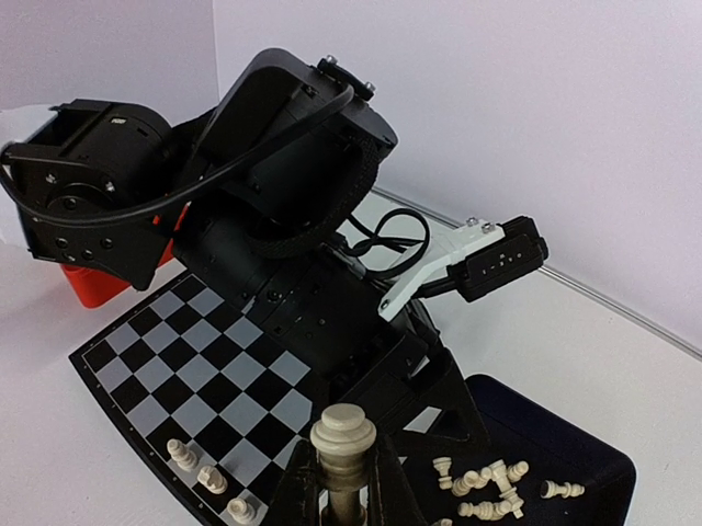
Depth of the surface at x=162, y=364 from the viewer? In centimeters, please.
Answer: 32.9 cm
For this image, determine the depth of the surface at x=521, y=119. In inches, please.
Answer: 17.1 in
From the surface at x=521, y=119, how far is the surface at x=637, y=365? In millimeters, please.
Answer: 351 mm
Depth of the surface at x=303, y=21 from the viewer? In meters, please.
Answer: 0.547 m
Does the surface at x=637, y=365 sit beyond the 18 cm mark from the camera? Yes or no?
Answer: Yes
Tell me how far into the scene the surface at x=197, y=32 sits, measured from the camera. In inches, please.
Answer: 25.6 in
